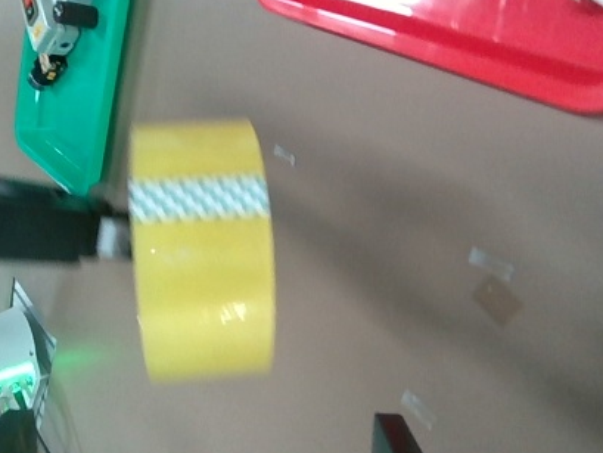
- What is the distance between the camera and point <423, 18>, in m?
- 0.421 metres.
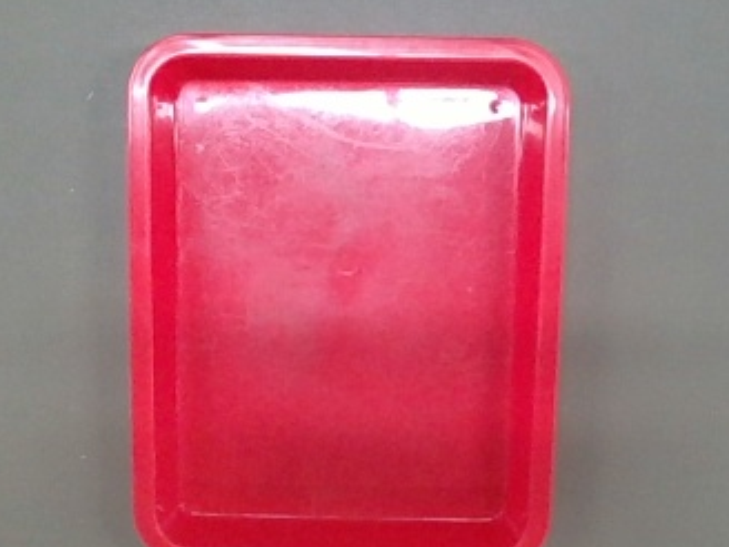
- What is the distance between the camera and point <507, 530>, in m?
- 0.558 metres.
